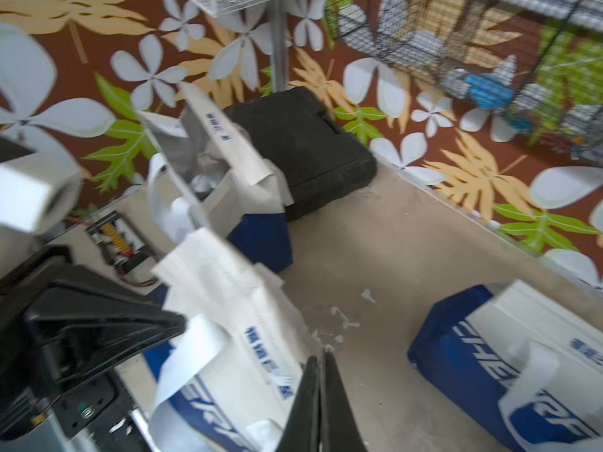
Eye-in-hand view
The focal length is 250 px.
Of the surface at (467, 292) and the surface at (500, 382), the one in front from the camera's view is the surface at (500, 382).
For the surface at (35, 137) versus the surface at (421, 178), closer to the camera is the surface at (35, 137).
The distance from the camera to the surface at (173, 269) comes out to 0.181 m.
